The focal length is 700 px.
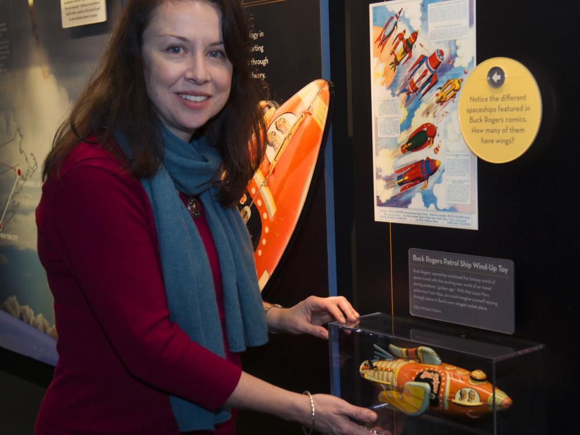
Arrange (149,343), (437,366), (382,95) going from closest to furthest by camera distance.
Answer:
(149,343), (437,366), (382,95)

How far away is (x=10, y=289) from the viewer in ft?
11.1

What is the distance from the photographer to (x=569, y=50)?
5.03 feet

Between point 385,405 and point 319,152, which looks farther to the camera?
point 319,152

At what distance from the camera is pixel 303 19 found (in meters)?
2.09

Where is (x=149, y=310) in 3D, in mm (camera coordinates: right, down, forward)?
(-267, 178, 1334)

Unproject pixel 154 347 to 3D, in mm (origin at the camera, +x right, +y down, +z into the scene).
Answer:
(-258, 247, 1332)

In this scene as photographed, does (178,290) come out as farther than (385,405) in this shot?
No

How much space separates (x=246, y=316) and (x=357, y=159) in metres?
0.60

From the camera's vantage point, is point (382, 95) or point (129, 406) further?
point (382, 95)

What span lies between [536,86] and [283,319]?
0.86 m

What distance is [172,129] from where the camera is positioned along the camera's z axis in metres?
1.52

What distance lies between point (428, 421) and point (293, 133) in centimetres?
98

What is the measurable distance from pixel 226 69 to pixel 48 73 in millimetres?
1742

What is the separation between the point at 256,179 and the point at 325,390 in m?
0.72

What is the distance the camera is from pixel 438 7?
1748 mm

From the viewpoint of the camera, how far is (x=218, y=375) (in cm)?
138

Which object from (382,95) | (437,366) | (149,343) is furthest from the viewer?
(382,95)

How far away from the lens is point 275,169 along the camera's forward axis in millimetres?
2240

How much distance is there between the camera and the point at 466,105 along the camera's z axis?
1.74 m

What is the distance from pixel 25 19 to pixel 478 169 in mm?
2204

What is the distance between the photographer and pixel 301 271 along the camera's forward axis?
225cm

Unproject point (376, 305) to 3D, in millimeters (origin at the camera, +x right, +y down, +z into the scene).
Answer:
(252, 255, 2029)
